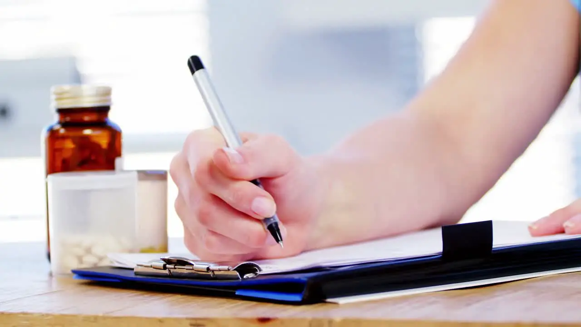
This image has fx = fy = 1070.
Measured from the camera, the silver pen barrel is 71 cm away.
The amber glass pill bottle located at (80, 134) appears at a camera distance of 81 cm.
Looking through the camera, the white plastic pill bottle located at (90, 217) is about 76 cm away.
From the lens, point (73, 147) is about 81 cm away.
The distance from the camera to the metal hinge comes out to 65 cm.
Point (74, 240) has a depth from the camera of 77 cm.
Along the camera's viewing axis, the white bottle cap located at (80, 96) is 80 cm out.
